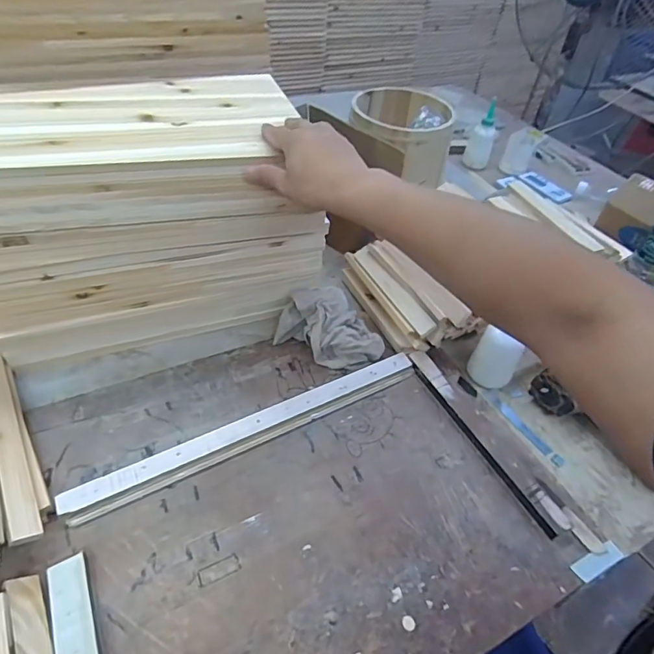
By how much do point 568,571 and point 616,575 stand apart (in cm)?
76.2

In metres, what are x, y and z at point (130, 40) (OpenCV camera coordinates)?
(-0.265, -0.386, 0.627)

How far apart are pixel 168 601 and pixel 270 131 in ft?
1.641

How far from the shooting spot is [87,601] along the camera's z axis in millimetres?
422

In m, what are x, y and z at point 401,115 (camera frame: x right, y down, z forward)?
(0.163, -0.463, 1.020)

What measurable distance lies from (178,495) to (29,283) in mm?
299

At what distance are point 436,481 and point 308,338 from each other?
0.258m

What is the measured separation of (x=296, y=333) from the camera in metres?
0.694

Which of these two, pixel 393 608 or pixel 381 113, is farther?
pixel 381 113

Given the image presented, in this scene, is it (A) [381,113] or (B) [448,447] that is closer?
(B) [448,447]

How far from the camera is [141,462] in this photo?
51.9 cm

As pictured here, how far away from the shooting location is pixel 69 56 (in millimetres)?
598

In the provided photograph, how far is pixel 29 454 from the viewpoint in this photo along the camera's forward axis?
19.95 inches

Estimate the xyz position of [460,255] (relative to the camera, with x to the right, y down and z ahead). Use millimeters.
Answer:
(110, -58, 383)

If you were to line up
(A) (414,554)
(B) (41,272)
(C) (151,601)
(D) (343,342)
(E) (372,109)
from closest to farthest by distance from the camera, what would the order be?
(C) (151,601)
(A) (414,554)
(B) (41,272)
(D) (343,342)
(E) (372,109)

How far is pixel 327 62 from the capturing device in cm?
175.8

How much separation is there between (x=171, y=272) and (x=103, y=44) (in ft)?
1.032

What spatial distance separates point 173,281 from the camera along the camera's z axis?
2.016 ft

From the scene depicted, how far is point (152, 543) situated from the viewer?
1.564 ft

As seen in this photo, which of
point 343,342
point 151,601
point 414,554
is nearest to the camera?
point 151,601

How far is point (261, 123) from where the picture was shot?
561mm

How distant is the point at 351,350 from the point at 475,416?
18.6 centimetres

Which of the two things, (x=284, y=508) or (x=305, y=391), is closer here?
(x=284, y=508)
